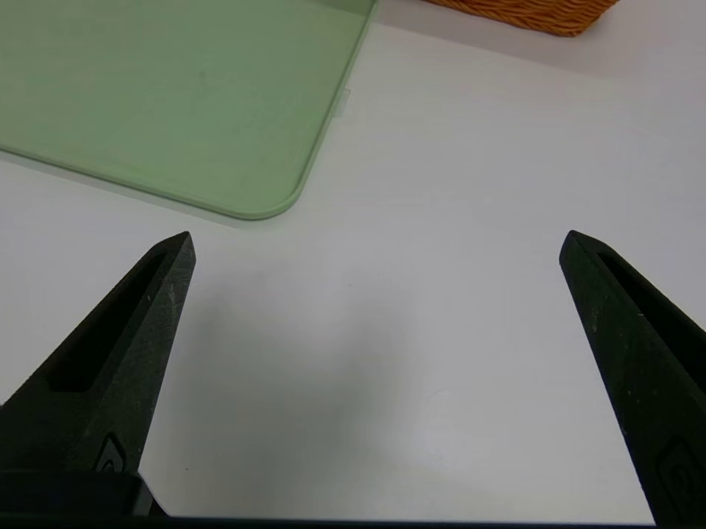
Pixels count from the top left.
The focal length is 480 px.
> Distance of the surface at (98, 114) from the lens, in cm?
32.9 centimetres
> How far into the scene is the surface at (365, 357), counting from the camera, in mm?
271 millimetres
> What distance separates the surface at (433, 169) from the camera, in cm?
33.6 centimetres
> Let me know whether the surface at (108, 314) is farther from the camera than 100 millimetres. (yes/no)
no
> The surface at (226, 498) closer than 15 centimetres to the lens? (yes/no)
no
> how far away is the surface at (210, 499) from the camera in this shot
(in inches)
9.1 inches
